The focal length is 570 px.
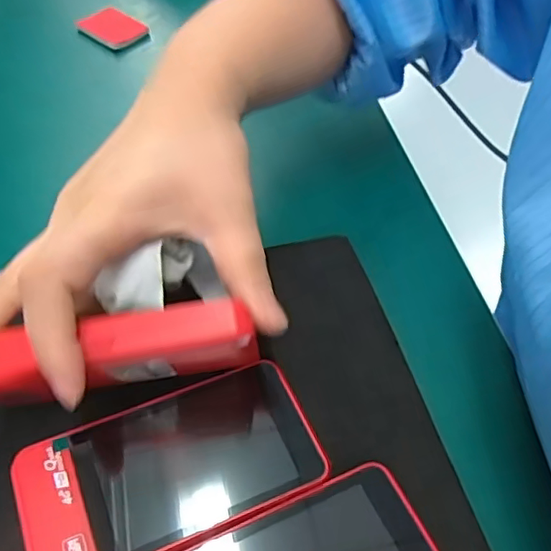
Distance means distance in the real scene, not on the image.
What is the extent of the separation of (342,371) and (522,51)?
0.618ft

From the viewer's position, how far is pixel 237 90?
10.27 inches

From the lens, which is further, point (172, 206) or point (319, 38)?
point (319, 38)

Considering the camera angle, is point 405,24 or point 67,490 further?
point 405,24

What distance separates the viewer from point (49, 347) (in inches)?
7.67

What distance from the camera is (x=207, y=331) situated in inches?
8.40

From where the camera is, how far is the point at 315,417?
0.264 m

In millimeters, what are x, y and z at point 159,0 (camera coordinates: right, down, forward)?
(-102, -239, 507)

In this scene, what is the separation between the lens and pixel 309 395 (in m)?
0.269

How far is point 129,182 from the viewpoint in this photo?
0.226 meters

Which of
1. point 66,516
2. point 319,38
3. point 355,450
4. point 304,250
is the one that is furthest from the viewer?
point 304,250

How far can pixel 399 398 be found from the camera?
0.265 meters

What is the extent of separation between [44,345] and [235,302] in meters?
0.069

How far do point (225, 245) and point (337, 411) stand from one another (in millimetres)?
98

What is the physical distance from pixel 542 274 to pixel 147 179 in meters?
0.149

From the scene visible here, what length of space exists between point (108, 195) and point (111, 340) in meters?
0.057

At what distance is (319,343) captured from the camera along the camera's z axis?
279 millimetres

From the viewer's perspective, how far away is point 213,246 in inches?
9.02

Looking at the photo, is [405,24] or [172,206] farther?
[405,24]

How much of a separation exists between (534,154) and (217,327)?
0.131 metres

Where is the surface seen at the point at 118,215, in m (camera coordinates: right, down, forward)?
(-0.059, -0.023, 0.216)

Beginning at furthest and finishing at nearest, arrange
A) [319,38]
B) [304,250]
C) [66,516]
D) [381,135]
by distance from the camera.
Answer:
[381,135] > [304,250] > [319,38] > [66,516]

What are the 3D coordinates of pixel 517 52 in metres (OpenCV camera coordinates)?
(0.125, -0.115, 0.304)
